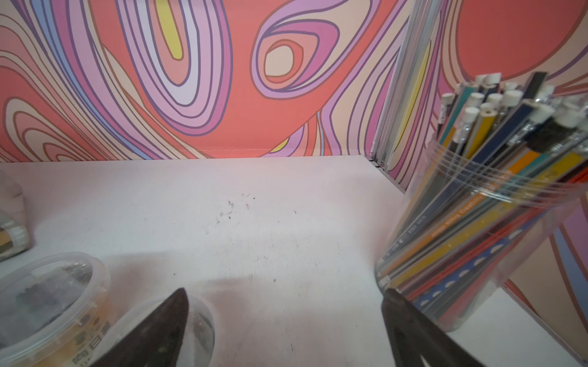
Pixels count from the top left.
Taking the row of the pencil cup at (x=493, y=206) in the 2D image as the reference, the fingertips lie below it.
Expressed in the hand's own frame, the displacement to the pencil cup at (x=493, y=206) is 13.2 centimeters to the right, 1.7 centimeters up and 4.9 centimeters forward.
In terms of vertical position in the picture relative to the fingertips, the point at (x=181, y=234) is further up.
